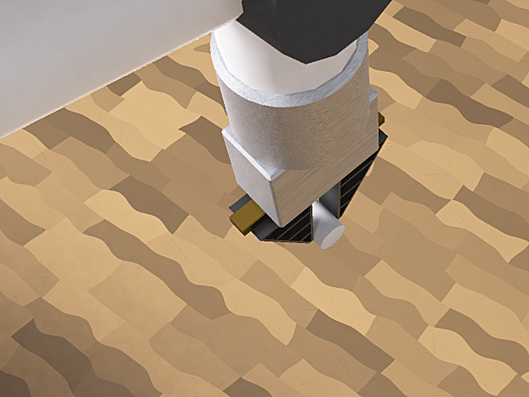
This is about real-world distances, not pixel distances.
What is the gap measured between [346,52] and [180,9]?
0.106 m

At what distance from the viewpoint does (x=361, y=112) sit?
0.407 metres

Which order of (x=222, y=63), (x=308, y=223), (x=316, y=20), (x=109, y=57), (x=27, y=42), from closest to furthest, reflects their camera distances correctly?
(x=27, y=42) → (x=109, y=57) → (x=316, y=20) → (x=222, y=63) → (x=308, y=223)

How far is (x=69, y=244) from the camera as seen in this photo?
5.987ft

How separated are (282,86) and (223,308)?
1391 millimetres

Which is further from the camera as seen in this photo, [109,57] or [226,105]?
[226,105]

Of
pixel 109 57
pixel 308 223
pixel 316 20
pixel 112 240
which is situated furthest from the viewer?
pixel 112 240

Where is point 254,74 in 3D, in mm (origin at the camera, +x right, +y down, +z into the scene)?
(-4, -46, 365)

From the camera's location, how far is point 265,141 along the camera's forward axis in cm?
40.1

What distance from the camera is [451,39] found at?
2091 millimetres

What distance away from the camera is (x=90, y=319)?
5.681ft

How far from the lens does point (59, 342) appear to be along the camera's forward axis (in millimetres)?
1707

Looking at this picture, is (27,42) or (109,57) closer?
(27,42)

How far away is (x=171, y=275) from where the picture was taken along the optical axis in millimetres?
1779

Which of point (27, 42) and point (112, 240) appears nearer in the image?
point (27, 42)

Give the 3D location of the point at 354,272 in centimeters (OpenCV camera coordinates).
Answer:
(16.1, 13.2, 176.8)

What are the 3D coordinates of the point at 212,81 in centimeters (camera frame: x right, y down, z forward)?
(-10.7, -24.2, 204.7)

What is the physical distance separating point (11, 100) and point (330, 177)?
0.760 feet

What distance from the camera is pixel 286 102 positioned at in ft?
1.221

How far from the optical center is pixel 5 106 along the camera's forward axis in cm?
25.2

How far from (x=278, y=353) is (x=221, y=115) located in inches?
21.40

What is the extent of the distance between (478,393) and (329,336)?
10.45 inches

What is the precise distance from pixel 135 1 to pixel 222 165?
5.426 ft
